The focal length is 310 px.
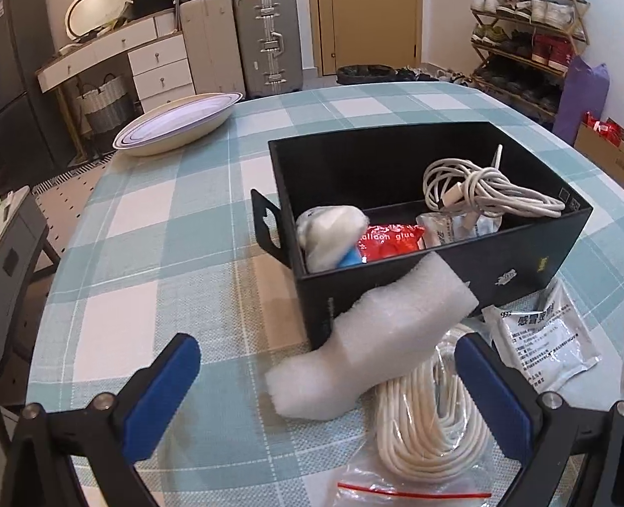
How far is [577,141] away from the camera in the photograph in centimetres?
84.8

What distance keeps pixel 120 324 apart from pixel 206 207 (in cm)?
13.2

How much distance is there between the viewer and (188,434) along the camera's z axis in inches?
5.25

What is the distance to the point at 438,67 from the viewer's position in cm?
192.9

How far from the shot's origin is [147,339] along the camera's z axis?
17.6cm

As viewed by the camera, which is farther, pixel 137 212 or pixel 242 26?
pixel 242 26

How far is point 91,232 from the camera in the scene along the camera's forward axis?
0.264m

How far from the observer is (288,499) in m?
0.109

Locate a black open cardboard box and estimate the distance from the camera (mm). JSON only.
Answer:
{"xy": [531, 249], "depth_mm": 134}

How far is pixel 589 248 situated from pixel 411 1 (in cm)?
258.2

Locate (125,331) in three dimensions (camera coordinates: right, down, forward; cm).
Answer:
(-13.1, 5.5, 18.0)

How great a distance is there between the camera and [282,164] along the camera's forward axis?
197mm

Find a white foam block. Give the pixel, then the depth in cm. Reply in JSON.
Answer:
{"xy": [370, 339], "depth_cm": 10.8}

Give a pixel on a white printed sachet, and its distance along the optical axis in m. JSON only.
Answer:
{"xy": [544, 344], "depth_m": 0.138}

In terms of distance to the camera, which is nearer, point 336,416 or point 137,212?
point 336,416

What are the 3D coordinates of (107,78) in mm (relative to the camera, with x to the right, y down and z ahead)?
(-1407, -1162, 1459)

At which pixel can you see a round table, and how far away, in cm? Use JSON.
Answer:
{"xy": [142, 235], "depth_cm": 25.1}

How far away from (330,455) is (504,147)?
0.234 m

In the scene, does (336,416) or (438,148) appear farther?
(438,148)

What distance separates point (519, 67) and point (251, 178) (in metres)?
1.740

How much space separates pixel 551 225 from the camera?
0.125 m
